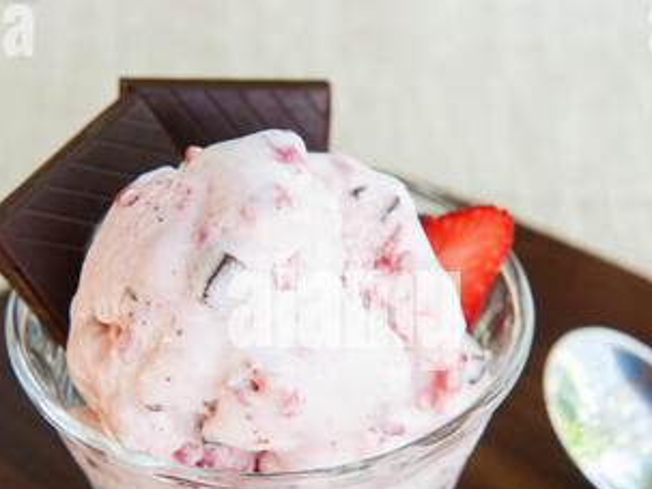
The scoop of strawberry ice cream is roughly 6 centimetres across.
The estimated length of the glass bowl rim is 8 centimetres.
The direct distance between the red strawberry near [472, 248] and the scoop of strawberry ice cream near [265, 313] works out to 5 centimetres.
